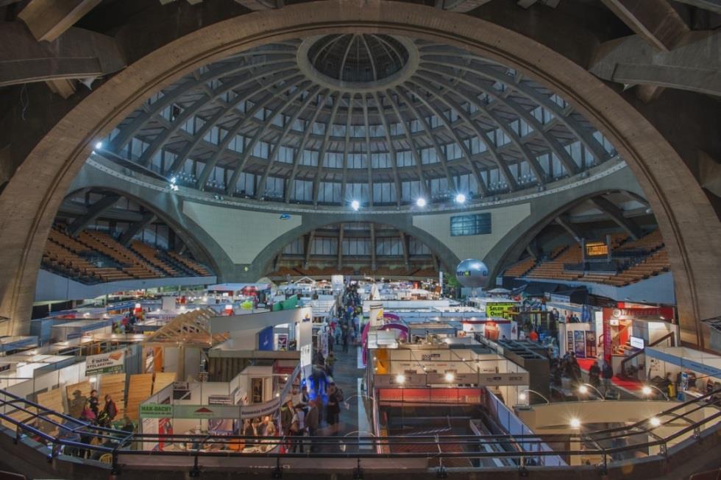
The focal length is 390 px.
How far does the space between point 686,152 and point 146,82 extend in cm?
1535

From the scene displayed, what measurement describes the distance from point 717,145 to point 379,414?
1221 cm

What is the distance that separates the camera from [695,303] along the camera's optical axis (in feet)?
41.9

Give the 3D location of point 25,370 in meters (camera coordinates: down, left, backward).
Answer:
(3.46, 8.87, -10.38)

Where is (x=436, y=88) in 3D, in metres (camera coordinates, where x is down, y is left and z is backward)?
(-11.73, -5.91, -30.42)

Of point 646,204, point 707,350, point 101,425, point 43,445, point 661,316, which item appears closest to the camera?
point 43,445

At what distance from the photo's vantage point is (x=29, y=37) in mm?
7840

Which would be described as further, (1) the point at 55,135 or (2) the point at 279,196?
(2) the point at 279,196

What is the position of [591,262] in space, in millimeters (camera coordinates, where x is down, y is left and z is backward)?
(1832, -18835, -32031)

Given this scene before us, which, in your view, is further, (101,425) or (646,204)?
(646,204)

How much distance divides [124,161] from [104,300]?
9.94 metres

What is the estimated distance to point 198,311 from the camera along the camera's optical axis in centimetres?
1448

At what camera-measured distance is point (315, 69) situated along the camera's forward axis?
28188 millimetres

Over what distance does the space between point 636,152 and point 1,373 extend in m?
18.6

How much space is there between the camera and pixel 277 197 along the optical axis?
42.3 meters

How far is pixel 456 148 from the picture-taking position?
129ft

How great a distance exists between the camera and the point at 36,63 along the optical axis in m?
8.07

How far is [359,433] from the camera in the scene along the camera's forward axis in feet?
32.3

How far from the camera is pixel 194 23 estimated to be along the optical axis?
10.0 meters

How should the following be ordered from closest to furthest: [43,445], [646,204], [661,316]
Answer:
1. [43,445]
2. [661,316]
3. [646,204]

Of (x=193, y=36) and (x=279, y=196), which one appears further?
(x=279, y=196)

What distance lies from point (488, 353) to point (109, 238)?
108 ft

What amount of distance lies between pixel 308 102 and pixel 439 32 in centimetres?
2223
